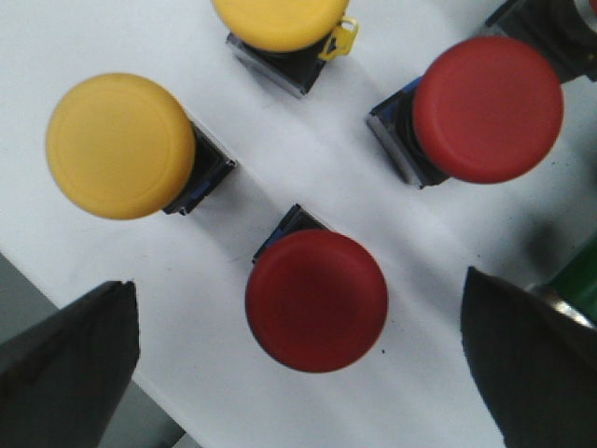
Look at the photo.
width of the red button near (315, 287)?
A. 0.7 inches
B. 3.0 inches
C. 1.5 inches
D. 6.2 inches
C. 1.5 inches
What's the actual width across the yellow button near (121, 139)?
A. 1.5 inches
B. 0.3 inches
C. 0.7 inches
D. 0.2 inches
A. 1.5 inches
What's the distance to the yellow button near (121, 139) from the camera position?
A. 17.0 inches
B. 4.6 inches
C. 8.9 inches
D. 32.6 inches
B. 4.6 inches
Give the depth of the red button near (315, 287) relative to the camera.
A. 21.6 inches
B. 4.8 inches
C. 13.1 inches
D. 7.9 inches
B. 4.8 inches
